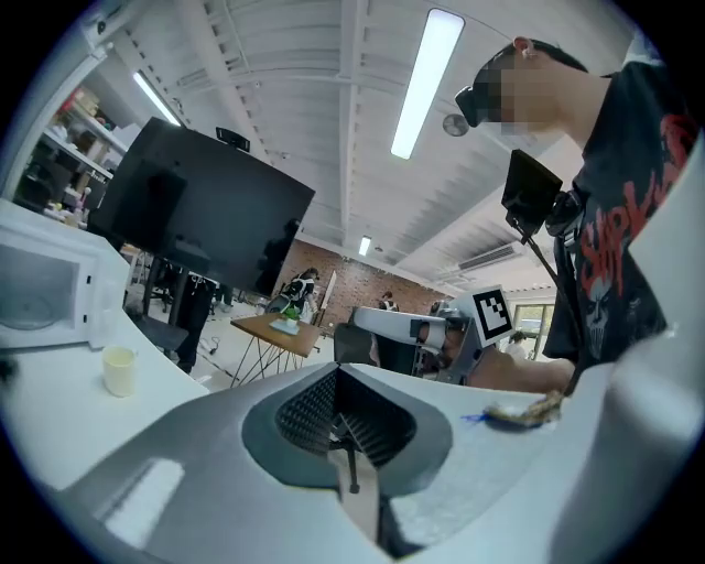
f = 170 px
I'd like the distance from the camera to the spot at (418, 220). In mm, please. Depth: 2805 millimetres.
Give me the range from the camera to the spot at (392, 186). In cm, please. I'd estimate 221.8 centimetres.
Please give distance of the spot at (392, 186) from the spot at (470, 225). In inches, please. Estimated: 54.9 inches.
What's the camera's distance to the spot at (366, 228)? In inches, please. 149.9 inches from the camera.
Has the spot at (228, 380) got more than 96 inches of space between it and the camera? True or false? false
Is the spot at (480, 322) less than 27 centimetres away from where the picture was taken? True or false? true
